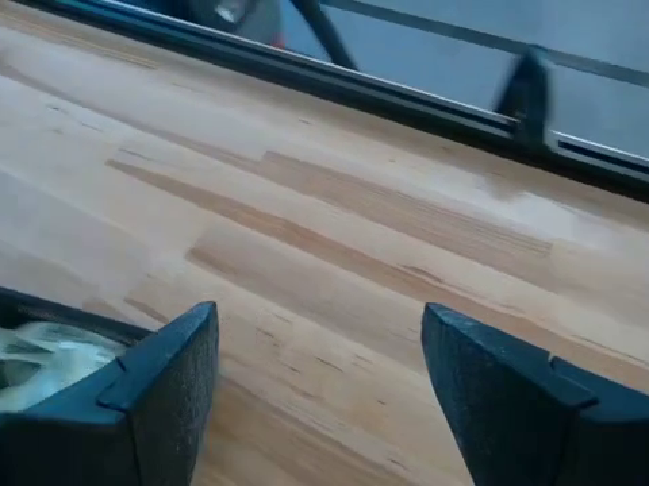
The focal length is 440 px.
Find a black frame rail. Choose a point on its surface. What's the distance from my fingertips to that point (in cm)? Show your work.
Where the fingertips would meet: pixel (329, 317), depth: about 10.9 cm
Black frame rail: pixel (626, 174), depth: about 30.6 cm
Ahead = object depth - fingertip depth = 30.6 - 10.9 = 19.7 cm
Right of the fingertips: about 22.9 cm
Down from the fingertips: about -6.7 cm
Distance = sqrt(ahead^2 + right^2 + down^2) = sqrt(19.7^2 + 22.9^2 + (-6.7)^2) = 30.9 cm
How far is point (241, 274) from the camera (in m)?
0.310
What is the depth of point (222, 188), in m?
0.348
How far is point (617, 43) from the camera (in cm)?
161.9
